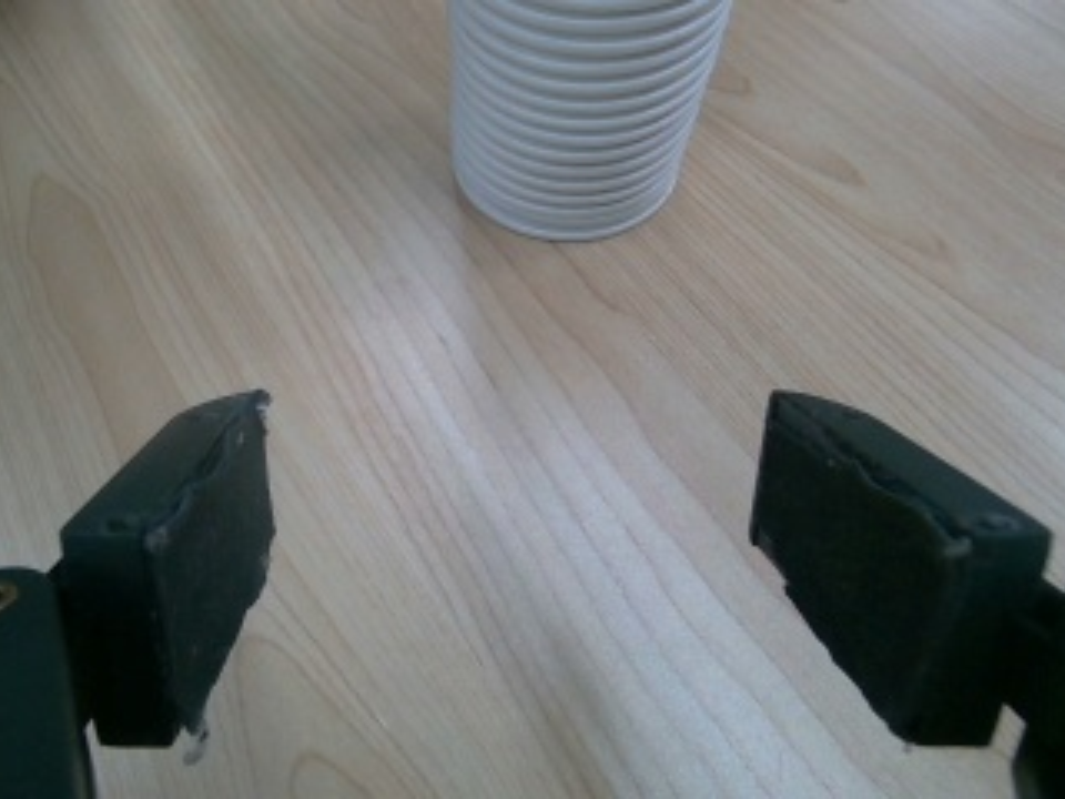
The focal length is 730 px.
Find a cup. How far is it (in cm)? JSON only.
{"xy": [580, 74], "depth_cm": 16.8}
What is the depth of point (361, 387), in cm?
19.9
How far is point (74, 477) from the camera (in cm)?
19.0
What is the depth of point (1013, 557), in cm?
6.5
